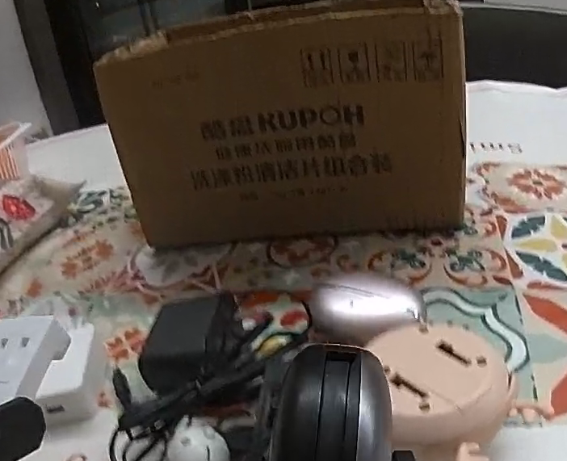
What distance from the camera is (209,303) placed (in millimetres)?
253

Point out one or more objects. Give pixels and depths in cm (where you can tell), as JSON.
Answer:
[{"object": "pink round toy", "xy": [448, 390], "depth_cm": 16.9}, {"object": "silver mouse", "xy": [367, 301], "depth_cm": 23.6}, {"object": "black power adapter", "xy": [190, 333], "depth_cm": 23.6}, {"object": "round black cable reel", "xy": [331, 430]}]

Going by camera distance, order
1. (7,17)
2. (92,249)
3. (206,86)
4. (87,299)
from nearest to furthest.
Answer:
1. (206,86)
2. (87,299)
3. (92,249)
4. (7,17)

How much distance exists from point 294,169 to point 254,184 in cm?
2.9

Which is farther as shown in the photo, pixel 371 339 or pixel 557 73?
pixel 557 73

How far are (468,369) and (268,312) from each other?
136 mm

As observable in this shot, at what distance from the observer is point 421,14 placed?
25.4cm

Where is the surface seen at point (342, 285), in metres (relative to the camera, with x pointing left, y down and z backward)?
(-0.030, 0.028, -0.250)

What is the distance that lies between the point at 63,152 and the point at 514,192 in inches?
25.32

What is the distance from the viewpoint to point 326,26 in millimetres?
266

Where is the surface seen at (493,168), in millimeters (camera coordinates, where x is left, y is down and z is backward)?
(-182, -61, -411)

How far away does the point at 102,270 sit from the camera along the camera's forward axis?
370 millimetres

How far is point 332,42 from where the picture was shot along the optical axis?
0.271 metres

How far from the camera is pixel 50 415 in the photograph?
0.769 ft

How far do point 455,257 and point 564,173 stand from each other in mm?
176

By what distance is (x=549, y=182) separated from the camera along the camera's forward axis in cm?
37.4

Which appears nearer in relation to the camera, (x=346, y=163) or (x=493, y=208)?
(x=346, y=163)

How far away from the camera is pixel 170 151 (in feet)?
1.061
